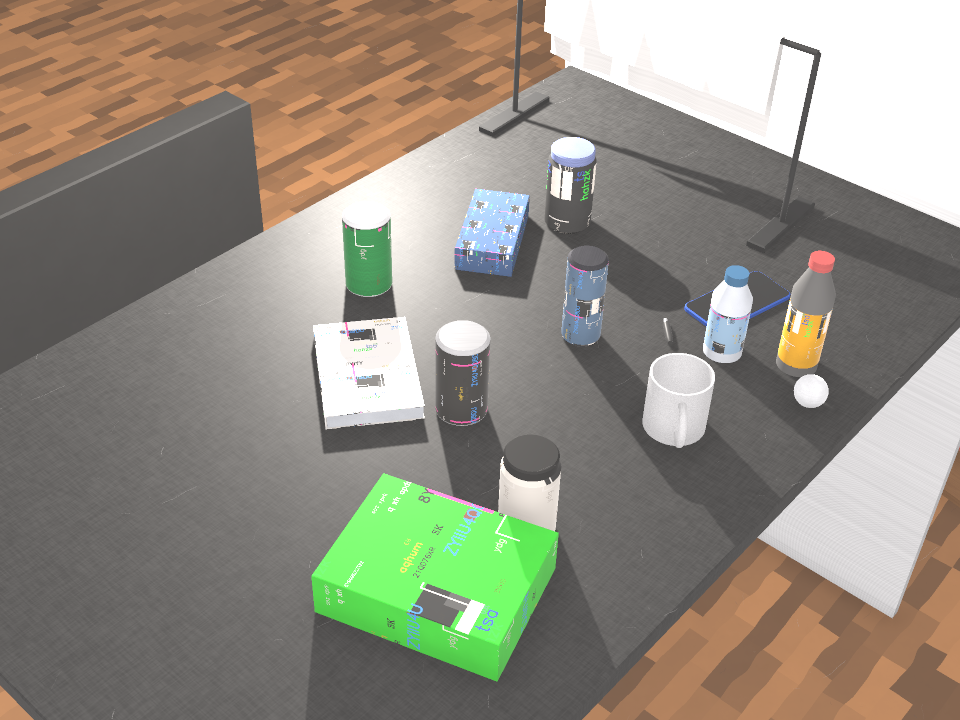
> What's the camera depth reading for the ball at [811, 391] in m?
1.6
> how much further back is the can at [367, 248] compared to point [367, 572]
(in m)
0.4
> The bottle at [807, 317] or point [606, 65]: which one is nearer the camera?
bottle at [807, 317]
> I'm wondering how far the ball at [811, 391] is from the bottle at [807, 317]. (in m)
0.1
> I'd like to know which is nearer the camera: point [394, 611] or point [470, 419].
point [394, 611]
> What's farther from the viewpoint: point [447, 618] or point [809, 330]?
point [809, 330]
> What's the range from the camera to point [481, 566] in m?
1.3
